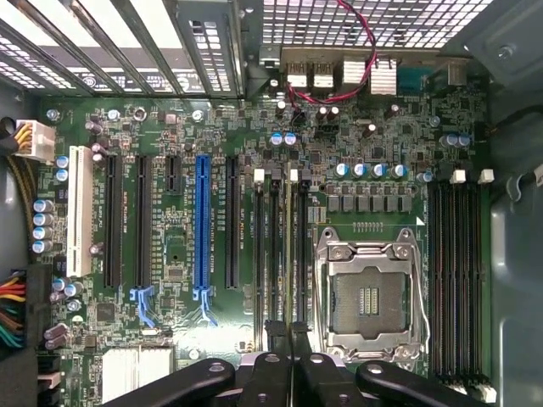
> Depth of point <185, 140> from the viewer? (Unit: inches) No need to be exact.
9
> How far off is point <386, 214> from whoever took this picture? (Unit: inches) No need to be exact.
9
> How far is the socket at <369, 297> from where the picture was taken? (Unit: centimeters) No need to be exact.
23
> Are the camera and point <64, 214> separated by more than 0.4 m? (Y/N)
N.
